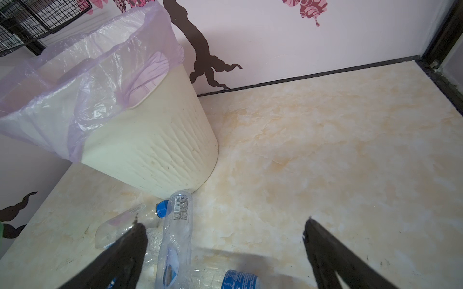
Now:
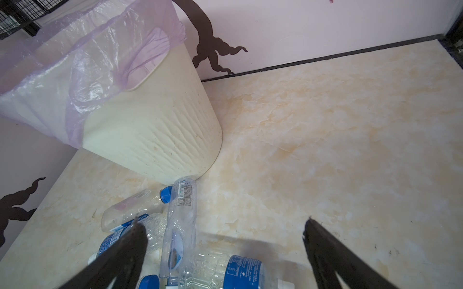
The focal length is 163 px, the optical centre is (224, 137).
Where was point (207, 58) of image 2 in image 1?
[203, 74]
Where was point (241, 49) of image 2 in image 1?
[236, 66]
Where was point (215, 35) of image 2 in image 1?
[211, 53]
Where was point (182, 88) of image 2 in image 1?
[180, 105]
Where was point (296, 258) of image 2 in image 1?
[291, 271]
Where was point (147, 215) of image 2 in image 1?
hidden
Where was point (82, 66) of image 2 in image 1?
[88, 88]
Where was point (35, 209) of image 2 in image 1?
[24, 225]
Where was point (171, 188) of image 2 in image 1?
[167, 202]
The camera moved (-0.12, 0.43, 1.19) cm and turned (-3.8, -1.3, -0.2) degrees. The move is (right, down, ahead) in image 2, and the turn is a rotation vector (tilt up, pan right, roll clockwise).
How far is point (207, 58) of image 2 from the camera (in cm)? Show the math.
Match in image 1: (203, 74)
Lens distortion: small, but non-square pixels can throw off triangulation
Depth ≈ 57.0 cm
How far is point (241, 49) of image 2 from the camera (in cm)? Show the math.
Match in image 1: (236, 66)
Lens distortion: small, but non-square pixels can throw off triangulation
Depth ≈ 52.0 cm
